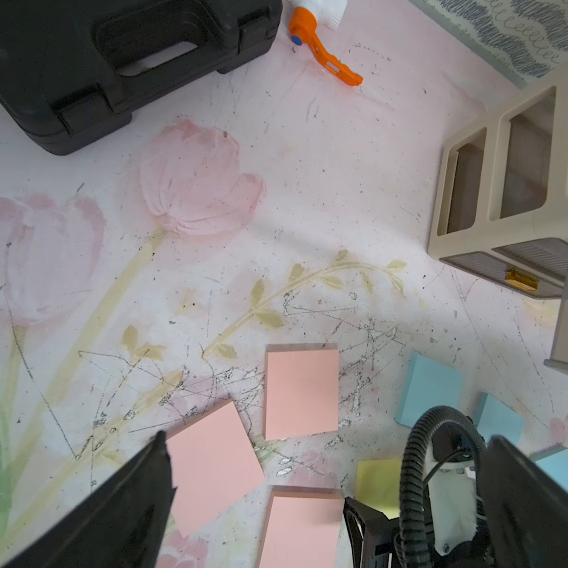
Which direction, right or left, would a camera pan that heads away from the black case near (x=45, y=50)?

right

To put the pink note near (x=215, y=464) on the opposite side of the orange lever in the camera's view, should it be moved left or right?

right

Which direction, as seen by the camera, would carry the orange lever toward the pink note rather than away from it: right or left?

left

